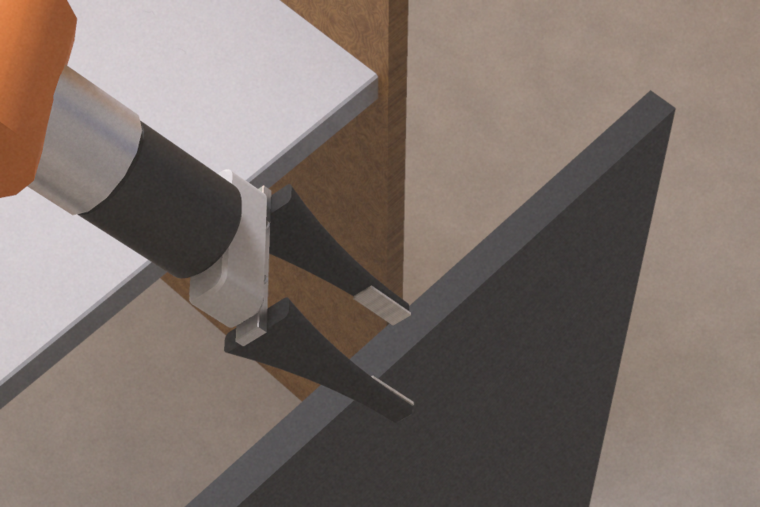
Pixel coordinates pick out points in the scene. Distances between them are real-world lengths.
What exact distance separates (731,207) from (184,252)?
4.279 ft

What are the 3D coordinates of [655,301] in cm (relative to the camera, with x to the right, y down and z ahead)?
(29.3, 5.1, 199.4)

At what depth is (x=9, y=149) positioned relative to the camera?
77.0 cm

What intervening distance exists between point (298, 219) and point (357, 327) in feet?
2.567

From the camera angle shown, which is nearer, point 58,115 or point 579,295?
point 58,115

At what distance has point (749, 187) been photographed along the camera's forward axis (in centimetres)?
207.4

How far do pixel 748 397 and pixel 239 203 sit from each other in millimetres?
1173

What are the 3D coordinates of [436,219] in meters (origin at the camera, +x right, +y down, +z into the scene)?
(0.062, -0.037, 2.050)

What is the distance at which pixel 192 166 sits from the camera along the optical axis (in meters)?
0.844

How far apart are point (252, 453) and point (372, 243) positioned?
549mm

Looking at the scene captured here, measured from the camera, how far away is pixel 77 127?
79.8 cm

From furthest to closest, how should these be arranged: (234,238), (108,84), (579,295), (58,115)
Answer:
(108,84) > (579,295) > (234,238) > (58,115)

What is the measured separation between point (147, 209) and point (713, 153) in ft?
4.467

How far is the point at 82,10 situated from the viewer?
138.7 centimetres

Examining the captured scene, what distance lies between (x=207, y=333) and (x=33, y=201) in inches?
27.22

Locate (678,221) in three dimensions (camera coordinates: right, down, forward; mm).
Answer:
(327, -35, 2049)

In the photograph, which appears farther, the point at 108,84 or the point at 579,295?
the point at 108,84

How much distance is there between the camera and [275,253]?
3.052 feet

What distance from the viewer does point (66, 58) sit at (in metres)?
0.809

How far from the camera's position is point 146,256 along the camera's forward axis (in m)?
0.853

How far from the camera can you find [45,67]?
2.570 feet

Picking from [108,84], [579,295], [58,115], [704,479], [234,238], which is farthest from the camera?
[704,479]

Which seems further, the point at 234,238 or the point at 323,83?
the point at 323,83
